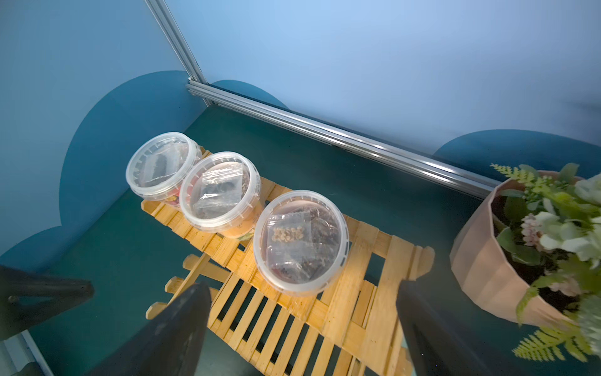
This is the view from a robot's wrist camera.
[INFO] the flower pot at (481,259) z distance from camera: 0.32 m.
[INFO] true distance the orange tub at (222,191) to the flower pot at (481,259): 0.38 m.
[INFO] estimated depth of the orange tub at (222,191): 0.18 m.
